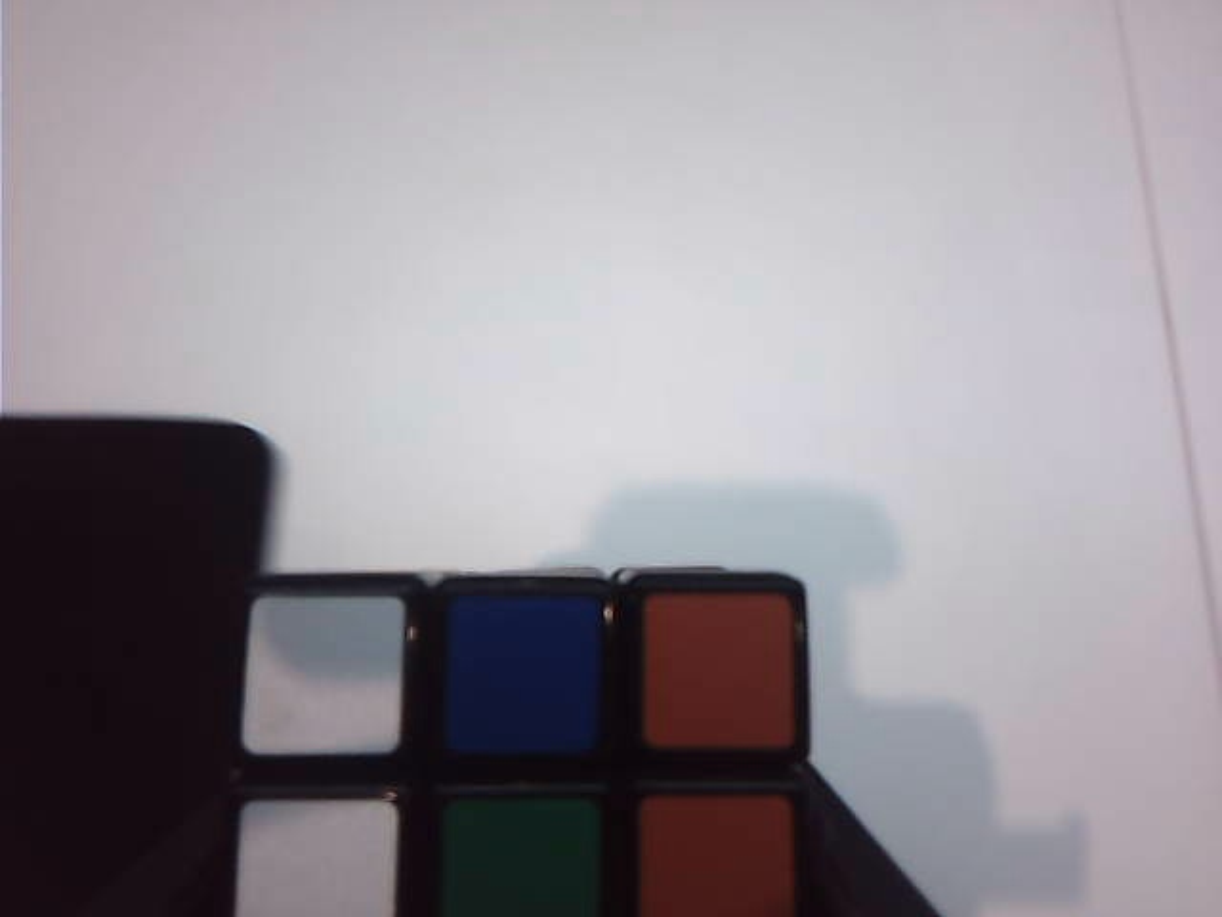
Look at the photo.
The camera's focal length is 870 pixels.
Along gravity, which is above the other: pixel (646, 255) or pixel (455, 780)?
The one that's higher is pixel (455, 780).
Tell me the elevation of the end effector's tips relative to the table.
The tool tip's height over the table is 0.144 m.
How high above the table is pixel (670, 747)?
Measured up from the table, pixel (670, 747) is at 0.152 m.
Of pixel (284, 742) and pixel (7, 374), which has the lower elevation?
The one that's lower is pixel (7, 374).
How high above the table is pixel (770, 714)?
Pixel (770, 714) is 0.152 m above the table.
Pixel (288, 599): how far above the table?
Measured up from the table, pixel (288, 599) is at 0.154 m.
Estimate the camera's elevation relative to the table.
The camera is 0.246 m above the table.
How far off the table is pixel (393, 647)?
Pixel (393, 647) is 0.154 m above the table.
